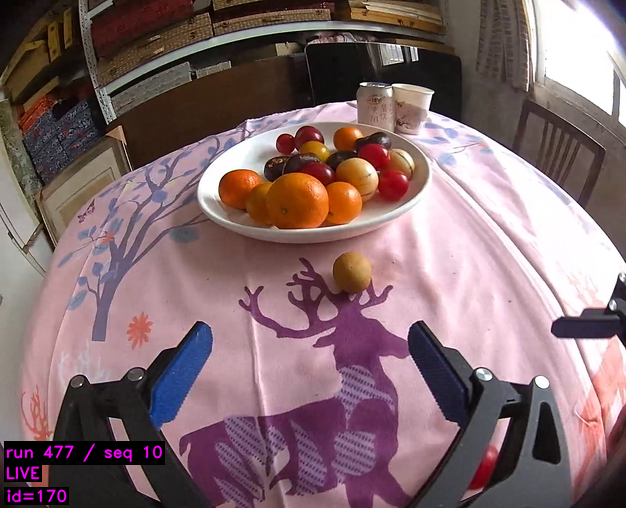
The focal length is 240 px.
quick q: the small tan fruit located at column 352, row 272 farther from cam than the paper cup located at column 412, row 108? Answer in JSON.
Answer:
{"estimate": false}
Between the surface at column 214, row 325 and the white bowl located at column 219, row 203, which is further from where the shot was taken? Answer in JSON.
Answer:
{"estimate": "white bowl located at column 219, row 203"}
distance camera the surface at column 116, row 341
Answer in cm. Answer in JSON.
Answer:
{"estimate_cm": 15.3}
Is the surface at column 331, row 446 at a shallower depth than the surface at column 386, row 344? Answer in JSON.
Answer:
{"estimate": true}
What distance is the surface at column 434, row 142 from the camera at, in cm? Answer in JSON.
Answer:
{"estimate_cm": 31.9}
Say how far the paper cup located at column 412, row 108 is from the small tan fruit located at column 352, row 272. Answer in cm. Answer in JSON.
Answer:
{"estimate_cm": 32.9}
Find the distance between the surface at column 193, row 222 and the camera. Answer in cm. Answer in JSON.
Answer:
{"estimate_cm": 24.6}
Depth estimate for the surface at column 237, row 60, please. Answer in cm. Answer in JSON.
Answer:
{"estimate_cm": 82.5}
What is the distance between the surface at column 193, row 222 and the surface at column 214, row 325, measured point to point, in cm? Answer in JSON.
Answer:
{"estimate_cm": 13.7}
